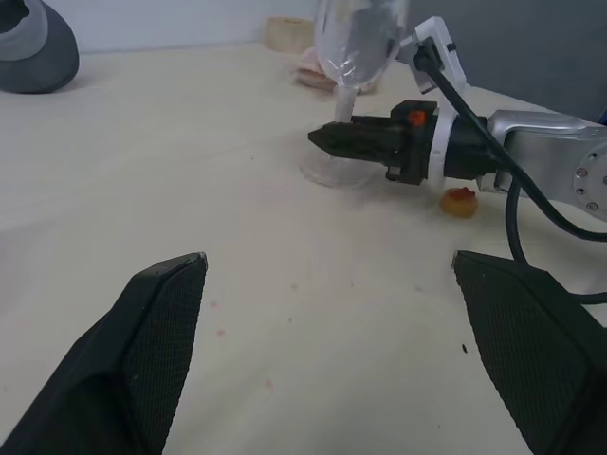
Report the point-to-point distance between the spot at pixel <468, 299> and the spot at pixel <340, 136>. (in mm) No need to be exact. 236 mm.
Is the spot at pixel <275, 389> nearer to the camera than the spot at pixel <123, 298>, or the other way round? The spot at pixel <123, 298>.
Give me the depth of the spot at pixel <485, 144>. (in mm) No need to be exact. 260 mm.
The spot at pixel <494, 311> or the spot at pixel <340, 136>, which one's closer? The spot at pixel <494, 311>.
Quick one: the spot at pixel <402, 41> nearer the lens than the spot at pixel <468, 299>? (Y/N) N.
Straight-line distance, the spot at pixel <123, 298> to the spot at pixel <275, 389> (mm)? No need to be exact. 130 mm.
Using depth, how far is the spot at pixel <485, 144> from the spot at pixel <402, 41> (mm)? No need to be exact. 97 mm.
